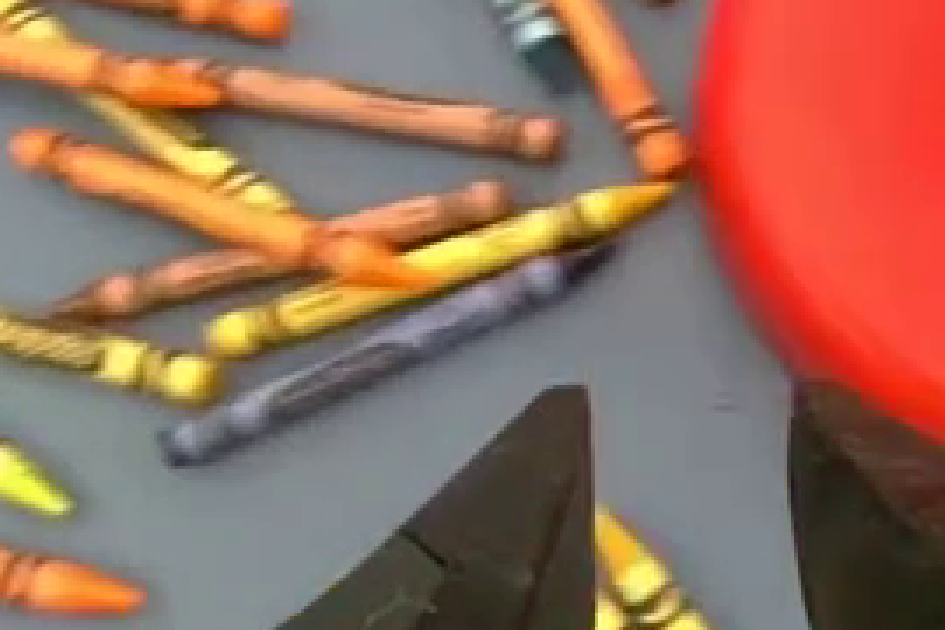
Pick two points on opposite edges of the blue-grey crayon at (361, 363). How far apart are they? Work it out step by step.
Physical span ≈ 9.2 cm
Edge pixels: (167, 454), (614, 245)
Span in pixels = √((614 − 167)² + (454 − 245)²) = 493 px
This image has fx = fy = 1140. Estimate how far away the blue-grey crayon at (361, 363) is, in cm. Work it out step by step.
Distance from the camera = focal length × physical span / span in pixels = 1140 × 9.2 / 493 = 21.3 cm
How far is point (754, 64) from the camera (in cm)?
20.8
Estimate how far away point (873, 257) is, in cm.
19.6
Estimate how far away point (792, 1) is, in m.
0.211
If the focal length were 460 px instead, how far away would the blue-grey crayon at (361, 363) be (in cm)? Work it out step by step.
Distance from the camera = focal length × physical span / span in pixels = 460 × 9.2 / 493 = 8.6 cm
